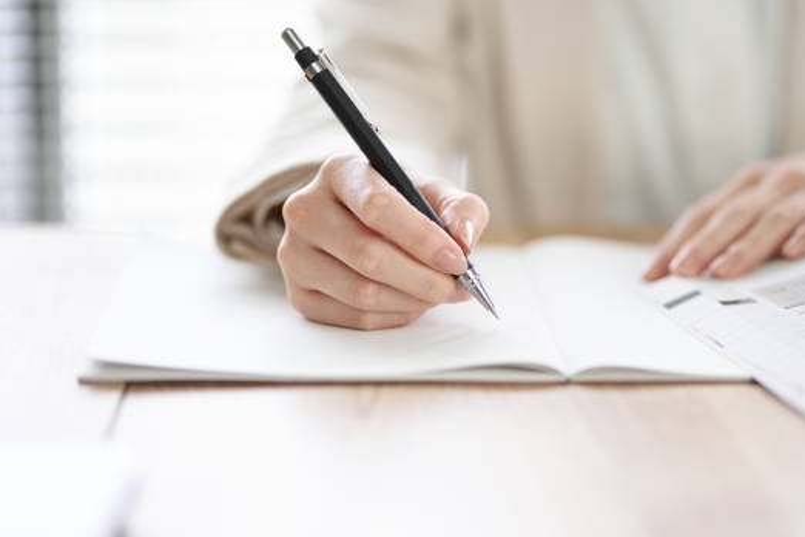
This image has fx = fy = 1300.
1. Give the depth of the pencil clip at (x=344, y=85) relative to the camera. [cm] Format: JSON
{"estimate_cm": 51.1}
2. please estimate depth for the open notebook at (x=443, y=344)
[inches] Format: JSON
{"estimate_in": 19.5}
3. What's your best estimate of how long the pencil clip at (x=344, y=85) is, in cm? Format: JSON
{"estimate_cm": 3.9}
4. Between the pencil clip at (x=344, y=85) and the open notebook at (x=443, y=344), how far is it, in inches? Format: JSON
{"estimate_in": 4.3}
